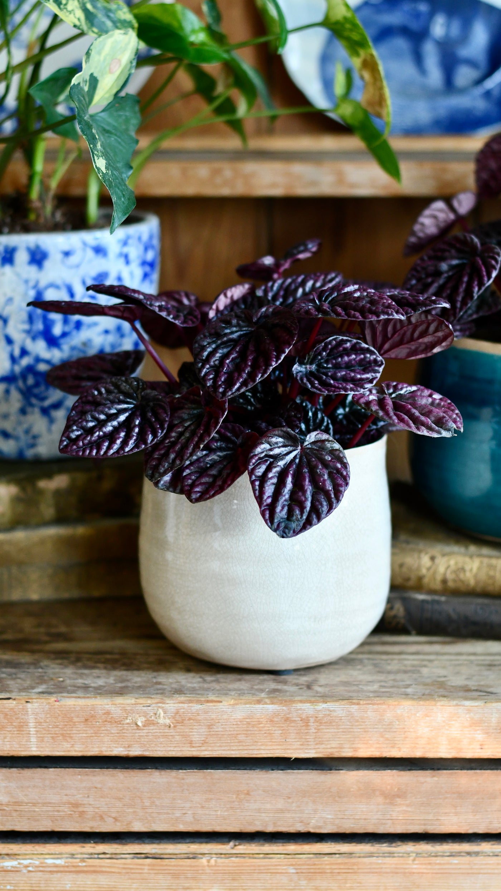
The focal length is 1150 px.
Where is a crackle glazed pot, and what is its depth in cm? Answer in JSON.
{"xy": [267, 573], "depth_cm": 61.7}
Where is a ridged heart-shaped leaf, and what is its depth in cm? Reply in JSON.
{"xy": [88, 309], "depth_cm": 62.2}
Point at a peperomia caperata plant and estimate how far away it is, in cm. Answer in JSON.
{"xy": [259, 385], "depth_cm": 63.3}
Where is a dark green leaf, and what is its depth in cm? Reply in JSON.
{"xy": [111, 144], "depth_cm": 60.2}
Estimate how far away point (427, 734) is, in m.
0.628
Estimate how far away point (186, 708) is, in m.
0.622
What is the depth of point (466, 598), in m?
0.724
